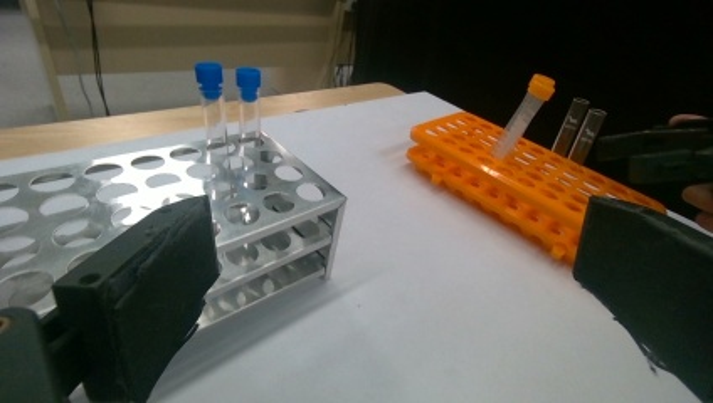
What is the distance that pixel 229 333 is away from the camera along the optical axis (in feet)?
0.72

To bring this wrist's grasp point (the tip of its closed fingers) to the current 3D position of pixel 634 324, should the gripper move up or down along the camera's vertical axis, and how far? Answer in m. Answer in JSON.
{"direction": "down", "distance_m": 0.025}

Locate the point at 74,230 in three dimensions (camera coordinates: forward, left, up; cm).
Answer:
(16.9, 13.1, -1.4)

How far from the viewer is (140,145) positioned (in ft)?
1.20

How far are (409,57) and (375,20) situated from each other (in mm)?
192

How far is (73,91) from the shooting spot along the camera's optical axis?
4.248ft

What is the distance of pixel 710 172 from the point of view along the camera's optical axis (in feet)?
0.92

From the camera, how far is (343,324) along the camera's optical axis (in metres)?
0.24

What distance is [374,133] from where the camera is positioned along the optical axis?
0.49m

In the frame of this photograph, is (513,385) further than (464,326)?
No

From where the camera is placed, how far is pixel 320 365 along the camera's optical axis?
0.22 m

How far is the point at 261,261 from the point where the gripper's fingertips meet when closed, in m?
0.13

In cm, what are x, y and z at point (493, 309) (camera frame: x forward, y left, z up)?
(27.6, -10.4, -8.2)

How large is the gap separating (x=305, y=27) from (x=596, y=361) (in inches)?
69.13

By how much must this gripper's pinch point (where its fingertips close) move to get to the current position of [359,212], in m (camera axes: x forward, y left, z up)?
(0.232, 0.007, -0.008)

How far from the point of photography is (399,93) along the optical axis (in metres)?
0.69

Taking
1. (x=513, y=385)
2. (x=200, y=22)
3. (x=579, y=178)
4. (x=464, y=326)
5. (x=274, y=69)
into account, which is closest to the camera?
(x=513, y=385)

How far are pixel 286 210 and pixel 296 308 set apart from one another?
7.5cm

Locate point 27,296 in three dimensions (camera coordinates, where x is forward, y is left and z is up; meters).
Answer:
(0.141, 0.128, -0.037)

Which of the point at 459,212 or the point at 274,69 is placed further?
the point at 274,69

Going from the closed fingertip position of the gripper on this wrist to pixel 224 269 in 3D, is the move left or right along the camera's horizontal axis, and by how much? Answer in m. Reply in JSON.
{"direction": "left", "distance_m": 0.084}

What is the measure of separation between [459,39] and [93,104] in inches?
53.55

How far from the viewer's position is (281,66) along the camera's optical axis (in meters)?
1.74

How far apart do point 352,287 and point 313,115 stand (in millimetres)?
299

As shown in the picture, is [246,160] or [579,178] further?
[579,178]

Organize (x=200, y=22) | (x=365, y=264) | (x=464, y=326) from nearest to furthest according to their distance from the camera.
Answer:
(x=464, y=326) → (x=365, y=264) → (x=200, y=22)

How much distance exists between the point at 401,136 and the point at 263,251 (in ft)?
1.05
